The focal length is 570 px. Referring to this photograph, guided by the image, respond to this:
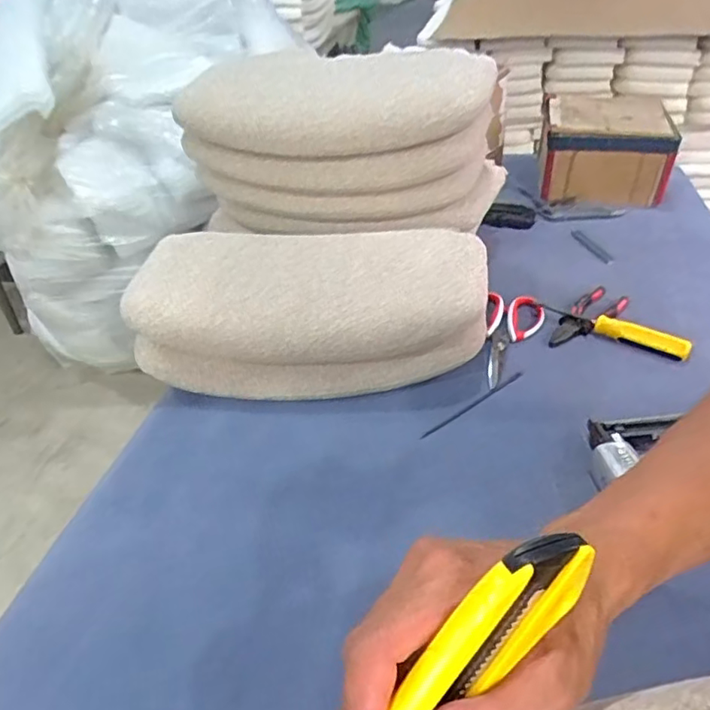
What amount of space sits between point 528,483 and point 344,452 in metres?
0.20

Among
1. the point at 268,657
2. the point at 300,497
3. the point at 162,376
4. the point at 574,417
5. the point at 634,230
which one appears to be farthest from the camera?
the point at 634,230

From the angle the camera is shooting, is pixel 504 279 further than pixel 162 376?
Yes

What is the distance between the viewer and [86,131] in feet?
4.68

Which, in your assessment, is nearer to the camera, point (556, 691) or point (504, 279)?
point (556, 691)

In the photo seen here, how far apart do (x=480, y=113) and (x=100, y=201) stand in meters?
1.08

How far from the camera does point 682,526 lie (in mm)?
263

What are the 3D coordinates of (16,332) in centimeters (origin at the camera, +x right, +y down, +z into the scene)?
(-139.0, -9.4, 235.5)

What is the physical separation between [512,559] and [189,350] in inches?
21.70

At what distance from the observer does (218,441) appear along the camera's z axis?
2.165 ft

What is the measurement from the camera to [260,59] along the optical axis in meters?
0.85

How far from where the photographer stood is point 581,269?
34.42 inches

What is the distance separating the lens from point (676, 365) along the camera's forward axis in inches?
27.75

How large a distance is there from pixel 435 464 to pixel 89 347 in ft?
4.96

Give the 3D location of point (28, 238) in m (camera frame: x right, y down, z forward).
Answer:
(-0.830, -0.297, 1.459)

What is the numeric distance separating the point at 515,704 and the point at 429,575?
52mm

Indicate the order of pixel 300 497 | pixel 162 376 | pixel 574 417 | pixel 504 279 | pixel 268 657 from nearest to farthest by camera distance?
1. pixel 268 657
2. pixel 300 497
3. pixel 574 417
4. pixel 162 376
5. pixel 504 279

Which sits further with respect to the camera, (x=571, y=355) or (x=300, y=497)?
(x=571, y=355)

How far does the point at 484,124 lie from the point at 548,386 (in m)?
0.35

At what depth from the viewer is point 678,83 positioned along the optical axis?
1.68 meters

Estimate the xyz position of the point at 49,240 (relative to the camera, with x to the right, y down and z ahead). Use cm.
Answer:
(-79.3, -29.7, 148.9)

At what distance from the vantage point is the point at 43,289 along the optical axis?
5.234 ft

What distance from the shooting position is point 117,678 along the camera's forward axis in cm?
46.6
